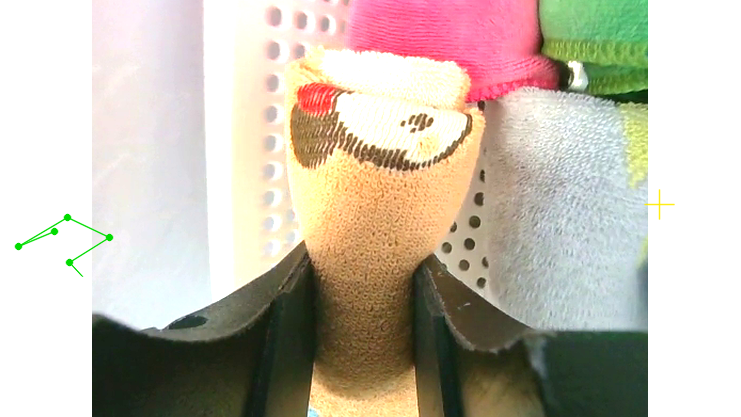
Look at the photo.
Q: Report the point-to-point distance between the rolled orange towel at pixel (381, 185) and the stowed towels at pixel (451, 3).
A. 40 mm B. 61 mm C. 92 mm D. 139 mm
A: B
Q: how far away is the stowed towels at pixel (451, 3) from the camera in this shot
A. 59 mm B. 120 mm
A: B
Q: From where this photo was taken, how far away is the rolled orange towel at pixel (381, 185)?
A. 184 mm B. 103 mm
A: B
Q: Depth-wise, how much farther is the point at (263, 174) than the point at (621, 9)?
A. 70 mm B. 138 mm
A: A
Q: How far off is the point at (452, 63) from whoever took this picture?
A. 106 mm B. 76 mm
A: A
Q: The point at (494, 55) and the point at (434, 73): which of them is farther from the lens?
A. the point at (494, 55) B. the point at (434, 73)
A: A
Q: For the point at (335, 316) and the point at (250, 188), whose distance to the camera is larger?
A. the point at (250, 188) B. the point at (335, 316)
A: A
